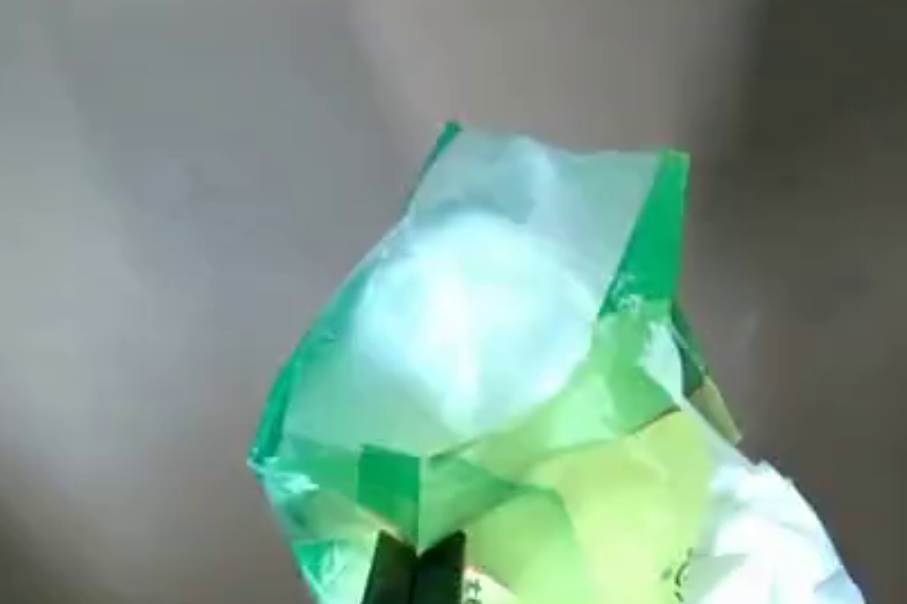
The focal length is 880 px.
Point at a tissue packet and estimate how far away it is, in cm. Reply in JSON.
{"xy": [500, 383], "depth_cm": 14.5}
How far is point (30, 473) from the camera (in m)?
0.42
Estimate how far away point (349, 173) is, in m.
0.35
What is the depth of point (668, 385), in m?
0.15
